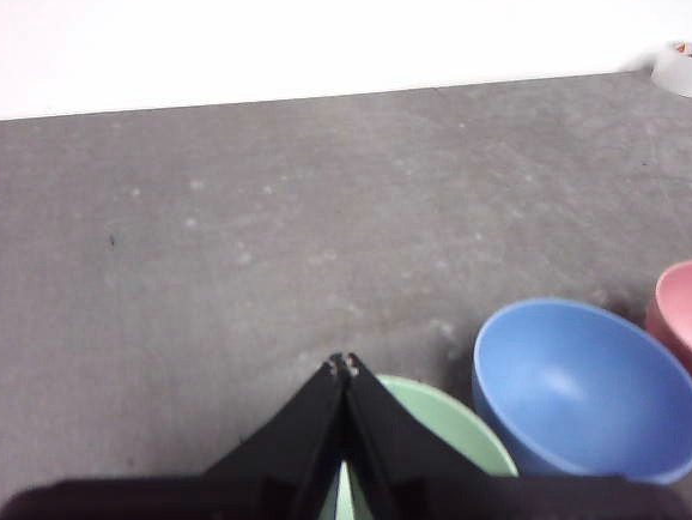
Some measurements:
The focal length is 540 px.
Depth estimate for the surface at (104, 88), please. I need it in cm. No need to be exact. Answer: about 70 centimeters
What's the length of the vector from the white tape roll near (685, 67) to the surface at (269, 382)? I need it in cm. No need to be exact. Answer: about 89 centimeters
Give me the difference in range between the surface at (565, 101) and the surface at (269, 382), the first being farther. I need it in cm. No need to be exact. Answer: about 44 centimeters
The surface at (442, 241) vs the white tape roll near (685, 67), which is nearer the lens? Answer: the surface at (442, 241)
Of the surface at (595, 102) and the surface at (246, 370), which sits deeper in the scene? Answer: the surface at (595, 102)
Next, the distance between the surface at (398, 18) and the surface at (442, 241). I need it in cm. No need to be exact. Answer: about 39 centimeters
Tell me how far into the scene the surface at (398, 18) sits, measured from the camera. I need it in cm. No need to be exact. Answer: about 78 centimeters
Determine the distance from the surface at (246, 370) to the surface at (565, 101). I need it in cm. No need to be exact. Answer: about 70 centimeters
